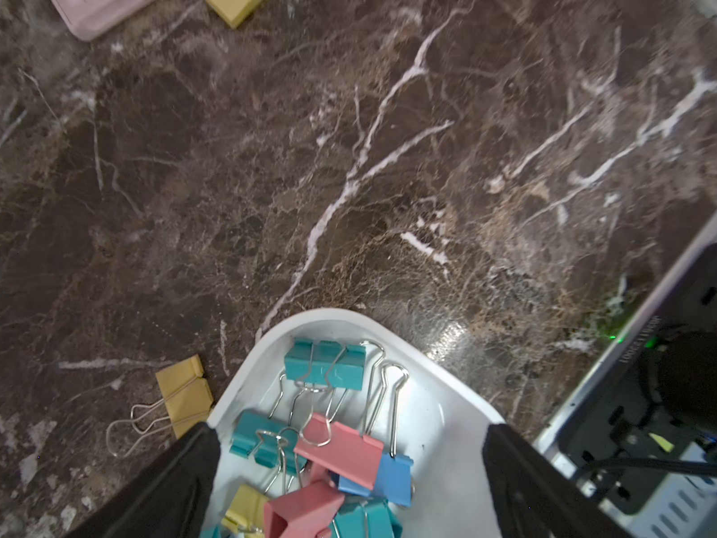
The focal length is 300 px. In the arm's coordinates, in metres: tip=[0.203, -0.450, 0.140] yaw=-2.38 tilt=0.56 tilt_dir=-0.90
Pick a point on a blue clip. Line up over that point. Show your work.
Blue clip: pixel (311, 359)
Spot straight below the gripper: (342, 367)
Offset right in the picture ~ -0.021 m
Offset up in the picture ~ 0.004 m
Picture right, in the arm's axes = (cos(yaw), sin(yaw)) = (cos(-2.38), sin(-2.38)) = (-0.724, -0.690)
Picture up, in the arm's axes = (-sin(yaw), cos(yaw)) = (0.690, -0.724)
Move = offset right * picture right + offset up * picture up = -0.021 * (-0.724, -0.690) + 0.004 * (0.690, -0.724) = (0.018, 0.012) m
New position = tip + move = (0.203, -0.450) + (0.018, 0.012) = (0.221, -0.438) m
Distance to move = sqrt(0.018**2 + 0.012**2) = 0.022 m
Lined up to begin with (within 0.02 m)? 0.022 >= 0.02, so no
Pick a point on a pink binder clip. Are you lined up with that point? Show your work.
Pink binder clip: pixel (349, 453)
Spot straight below the gripper: (342, 367)
Offset right in the picture ~ 0.004 m
Offset up in the picture ~ -0.047 m
Picture right, in the arm's axes = (cos(yaw), sin(yaw)) = (cos(-2.38), sin(-2.38)) = (-0.724, -0.690)
Picture up, in the arm's axes = (-sin(yaw), cos(yaw)) = (0.690, -0.724)
Move = offset right * picture right + offset up * picture up = 0.004 * (-0.724, -0.690) + (-0.047) * (0.690, -0.724) = (-0.035, 0.031) m
New position = tip + move = (0.203, -0.450) + (-0.035, 0.031) = (0.168, -0.419) m
Distance to move = sqrt((-0.035)**2 + 0.031**2) = 0.047 m
Lined up (within 0.02 m)? 0.047 >= 0.02, so no
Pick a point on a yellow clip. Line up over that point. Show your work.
Yellow clip: pixel (245, 514)
Spot straight below the gripper: (342, 367)
Offset right in the picture ~ -0.064 m
Offset up in the picture ~ -0.089 m
Picture right, in the arm's axes = (cos(yaw), sin(yaw)) = (cos(-2.38), sin(-2.38)) = (-0.724, -0.690)
Picture up, in the arm's axes = (-sin(yaw), cos(yaw)) = (0.690, -0.724)
Move = offset right * picture right + offset up * picture up = -0.064 * (-0.724, -0.690) + (-0.089) * (0.690, -0.724) = (-0.015, 0.109) m
New position = tip + move = (0.203, -0.450) + (-0.015, 0.109) = (0.188, -0.341) m
Distance to move = sqrt((-0.015)**2 + 0.109**2) = 0.110 m
Lined up to begin with (within 0.02 m)? 0.110 >= 0.02, so no
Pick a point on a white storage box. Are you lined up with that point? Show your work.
White storage box: pixel (445, 415)
Spot straight below the gripper: (342, 367)
Offset right in the picture ~ 0.074 m
Offset up in the picture ~ -0.037 m
Picture right, in the arm's axes = (cos(yaw), sin(yaw)) = (cos(-2.38), sin(-2.38)) = (-0.724, -0.690)
Picture up, in the arm's axes = (-sin(yaw), cos(yaw)) = (0.690, -0.724)
Move = offset right * picture right + offset up * picture up = 0.074 * (-0.724, -0.690) + (-0.037) * (0.690, -0.724) = (-0.079, -0.024) m
New position = tip + move = (0.203, -0.450) + (-0.079, -0.024) = (0.124, -0.474) m
Distance to move = sqrt((-0.079)**2 + (-0.024)**2) = 0.083 m
Lined up (within 0.02 m)? 0.083 >= 0.02, so no
